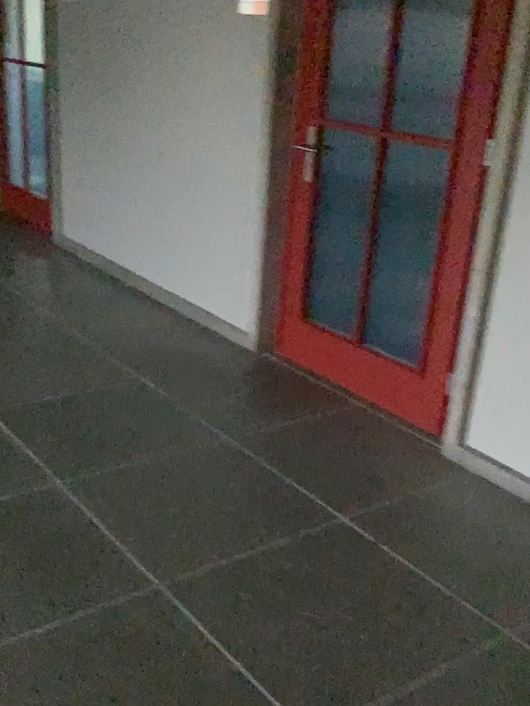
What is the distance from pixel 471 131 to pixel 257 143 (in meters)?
1.34

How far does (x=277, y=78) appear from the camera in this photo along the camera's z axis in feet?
12.8

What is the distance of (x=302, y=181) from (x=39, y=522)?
1965 millimetres

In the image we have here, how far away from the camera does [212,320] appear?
14.8ft

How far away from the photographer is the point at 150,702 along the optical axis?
6.56 feet

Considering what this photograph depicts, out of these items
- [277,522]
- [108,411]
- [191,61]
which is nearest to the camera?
[277,522]

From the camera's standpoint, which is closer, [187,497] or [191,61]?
[187,497]

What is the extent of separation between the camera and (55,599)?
2.33 meters

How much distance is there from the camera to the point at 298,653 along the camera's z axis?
86.4 inches

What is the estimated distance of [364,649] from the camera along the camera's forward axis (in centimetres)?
222

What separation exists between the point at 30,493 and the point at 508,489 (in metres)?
1.63

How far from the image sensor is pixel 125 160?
497 cm

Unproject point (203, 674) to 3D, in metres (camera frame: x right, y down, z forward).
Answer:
(-0.15, 0.78, 2.11)

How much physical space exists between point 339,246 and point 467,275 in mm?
823

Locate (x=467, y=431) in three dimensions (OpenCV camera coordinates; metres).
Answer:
(0.75, 0.29, 3.22)

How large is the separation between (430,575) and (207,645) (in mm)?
725

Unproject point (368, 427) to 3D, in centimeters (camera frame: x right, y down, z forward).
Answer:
(41, 30, 347)

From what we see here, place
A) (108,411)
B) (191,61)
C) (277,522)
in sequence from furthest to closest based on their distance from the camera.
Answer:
1. (191,61)
2. (108,411)
3. (277,522)

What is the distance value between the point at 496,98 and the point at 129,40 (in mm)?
2542

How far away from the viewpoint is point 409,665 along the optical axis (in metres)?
2.17

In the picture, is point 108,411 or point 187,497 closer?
point 187,497

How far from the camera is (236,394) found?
371cm
